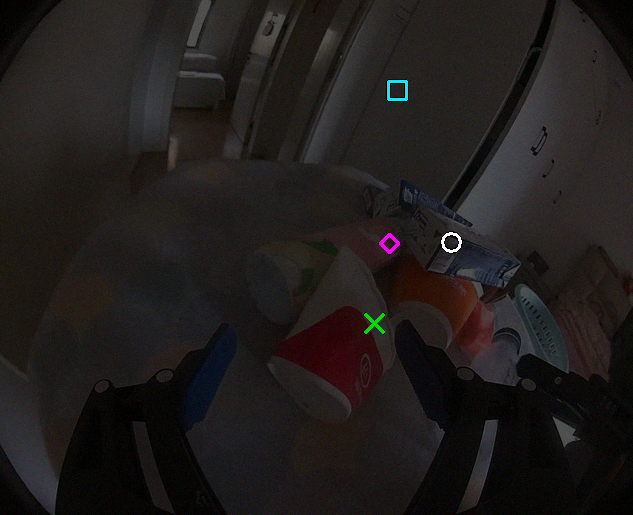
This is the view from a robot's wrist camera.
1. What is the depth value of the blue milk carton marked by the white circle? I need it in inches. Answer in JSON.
{"value_in": 6.8}
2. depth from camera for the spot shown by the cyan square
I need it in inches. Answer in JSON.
{"value_in": 28.9}
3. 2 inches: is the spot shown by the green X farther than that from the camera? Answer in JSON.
{"value": true}
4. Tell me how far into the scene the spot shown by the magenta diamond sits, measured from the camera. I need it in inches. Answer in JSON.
{"value_in": 7.9}
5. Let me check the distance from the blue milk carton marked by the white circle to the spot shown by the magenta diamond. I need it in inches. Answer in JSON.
{"value_in": 2.1}
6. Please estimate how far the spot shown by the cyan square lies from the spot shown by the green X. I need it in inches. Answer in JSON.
{"value_in": 37.7}
